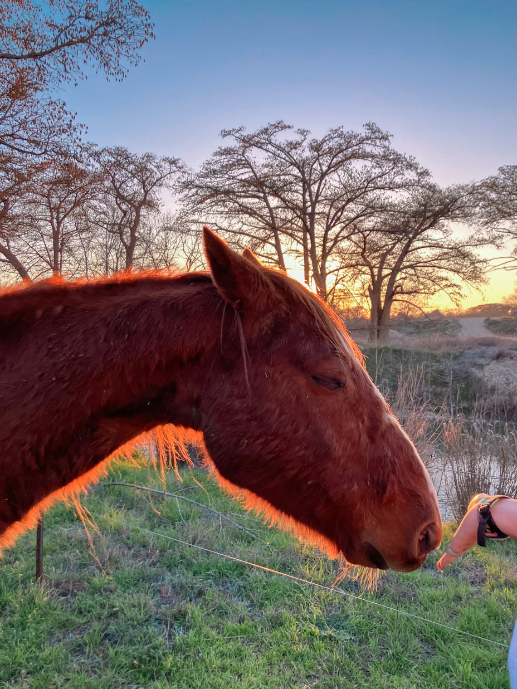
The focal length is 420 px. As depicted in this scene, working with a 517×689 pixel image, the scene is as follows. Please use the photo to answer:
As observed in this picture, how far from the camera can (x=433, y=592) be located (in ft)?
12.1

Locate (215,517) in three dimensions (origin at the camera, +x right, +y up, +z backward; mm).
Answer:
(-542, -2163, -5163)

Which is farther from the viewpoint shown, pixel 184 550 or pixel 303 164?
pixel 303 164

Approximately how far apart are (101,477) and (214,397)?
0.60m

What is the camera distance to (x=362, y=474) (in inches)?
56.2

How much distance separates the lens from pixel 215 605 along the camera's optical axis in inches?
135

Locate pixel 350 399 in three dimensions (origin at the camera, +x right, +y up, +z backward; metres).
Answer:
(0.32, -0.19, -1.45)

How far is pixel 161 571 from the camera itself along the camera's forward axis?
3.82 m

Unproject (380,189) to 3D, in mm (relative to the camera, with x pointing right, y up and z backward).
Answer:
(6943, 8792, -24138)

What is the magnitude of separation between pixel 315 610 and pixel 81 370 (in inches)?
122

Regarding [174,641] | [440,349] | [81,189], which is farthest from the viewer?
[440,349]

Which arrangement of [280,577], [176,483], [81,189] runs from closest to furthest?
1. [280,577]
2. [176,483]
3. [81,189]

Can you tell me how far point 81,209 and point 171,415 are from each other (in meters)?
16.7

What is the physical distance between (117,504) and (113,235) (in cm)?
1547

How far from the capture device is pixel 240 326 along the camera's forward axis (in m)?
1.40

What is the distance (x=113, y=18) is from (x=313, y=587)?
13413mm

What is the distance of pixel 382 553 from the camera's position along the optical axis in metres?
1.45

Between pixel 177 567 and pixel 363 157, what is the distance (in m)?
24.4

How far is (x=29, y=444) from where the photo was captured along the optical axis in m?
1.26

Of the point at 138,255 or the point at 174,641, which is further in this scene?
the point at 138,255

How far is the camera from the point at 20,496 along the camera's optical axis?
1294mm

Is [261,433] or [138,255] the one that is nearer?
[261,433]

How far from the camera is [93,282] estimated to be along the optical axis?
156cm
